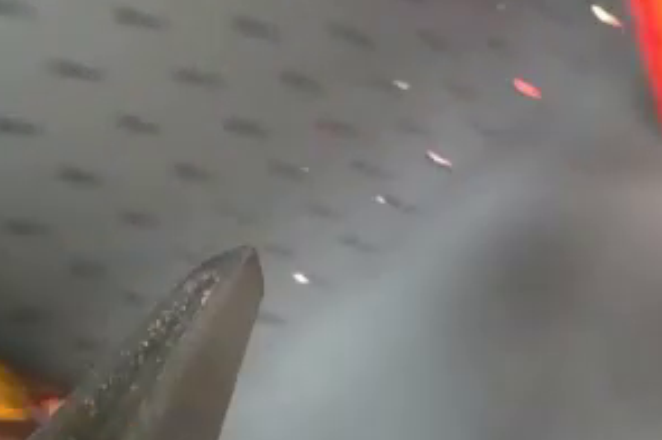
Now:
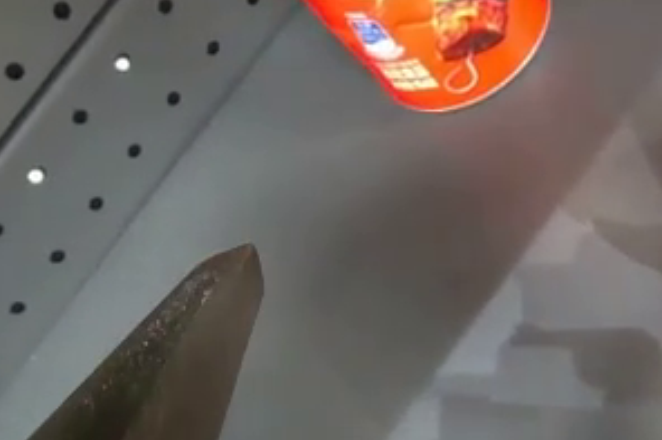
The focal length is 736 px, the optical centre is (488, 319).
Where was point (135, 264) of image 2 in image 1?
[410, 260]
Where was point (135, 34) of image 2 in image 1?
[468, 66]
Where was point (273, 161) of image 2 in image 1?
[555, 194]
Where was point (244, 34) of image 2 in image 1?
[543, 80]
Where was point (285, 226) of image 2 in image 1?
[562, 253]
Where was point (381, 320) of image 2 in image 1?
[651, 351]
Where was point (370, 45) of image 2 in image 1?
out of view
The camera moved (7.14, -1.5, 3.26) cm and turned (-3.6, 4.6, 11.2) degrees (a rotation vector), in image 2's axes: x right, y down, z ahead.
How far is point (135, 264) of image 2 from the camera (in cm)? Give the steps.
Match in image 1: (410, 260)
Lens distortion: small
Corrected for the turn = (410, 260) rotated by (3.6, -4.6, -11.2) degrees = (334, 235)
Shift in x = 334 - 135 = 199 px
Pixels from centre = 334 - 488 = -154 px
Depth = (focal length × move right - pixels from centre × move ahead) / shift = (736 × 7.14 - (-154) × 3.26) / 199 = (5255.04 - (-502.04)) / 199 = 5757.08 / 199 = 28.9 cm
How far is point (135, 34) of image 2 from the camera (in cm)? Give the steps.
Match in image 1: (468, 66)
Lens distortion: small
Corrected for the turn = (468, 66) rotated by (3.6, -4.6, -11.2) degrees = (353, 26)
Shift in x = 353 - 135 = 218 px
Pixels from centre = 353 - 488 = -135 px
Depth = (focal length × move right - pixels from centre × move ahead) / shift = (736 × 7.14 - (-135) × 3.26) / 218 = (5255.04 - (-440.1)) / 218 = 5695.14 / 218 = 26.1 cm
